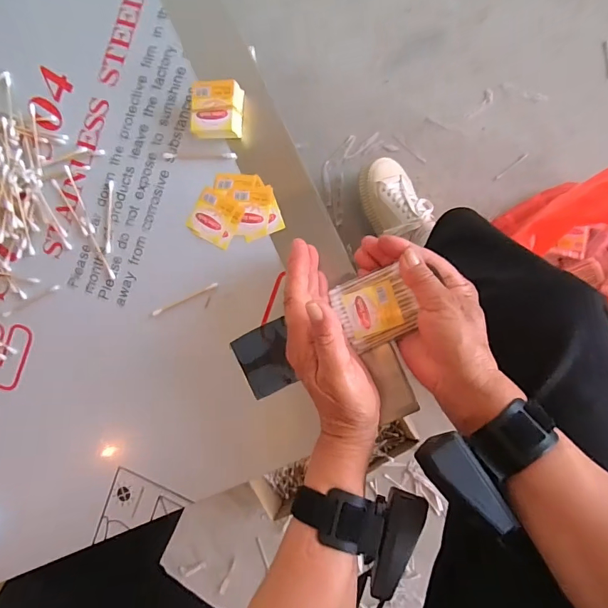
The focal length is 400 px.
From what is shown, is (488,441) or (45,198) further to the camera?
(45,198)

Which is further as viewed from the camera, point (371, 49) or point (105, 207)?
point (371, 49)

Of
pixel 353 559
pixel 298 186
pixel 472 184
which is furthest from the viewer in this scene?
pixel 472 184

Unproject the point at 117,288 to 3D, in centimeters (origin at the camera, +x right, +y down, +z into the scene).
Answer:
(-18.4, -1.5, 39.4)

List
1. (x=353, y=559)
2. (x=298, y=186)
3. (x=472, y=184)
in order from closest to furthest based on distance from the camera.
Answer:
(x=353, y=559) → (x=298, y=186) → (x=472, y=184)

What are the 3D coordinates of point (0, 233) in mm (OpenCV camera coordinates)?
(-303, -71, 399)

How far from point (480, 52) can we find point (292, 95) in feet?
1.229

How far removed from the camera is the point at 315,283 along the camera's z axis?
13.46 inches

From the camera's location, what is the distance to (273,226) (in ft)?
1.210

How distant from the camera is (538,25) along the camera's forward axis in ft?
2.528

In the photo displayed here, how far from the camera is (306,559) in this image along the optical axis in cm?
25.9

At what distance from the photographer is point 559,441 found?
0.265 m

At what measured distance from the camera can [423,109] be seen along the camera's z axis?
2.593 ft

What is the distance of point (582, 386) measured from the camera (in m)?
0.296

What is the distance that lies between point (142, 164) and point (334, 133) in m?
0.534

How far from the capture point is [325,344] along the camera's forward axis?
0.901ft

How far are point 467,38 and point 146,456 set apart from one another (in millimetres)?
902

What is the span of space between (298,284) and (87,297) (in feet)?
0.756

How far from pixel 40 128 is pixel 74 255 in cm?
13.6

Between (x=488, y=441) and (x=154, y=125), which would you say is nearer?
(x=488, y=441)

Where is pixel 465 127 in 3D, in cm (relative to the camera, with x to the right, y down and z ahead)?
(31.3, -34.3, 77.4)

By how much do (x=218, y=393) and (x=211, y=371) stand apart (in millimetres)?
22

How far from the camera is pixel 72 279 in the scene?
1.318 ft
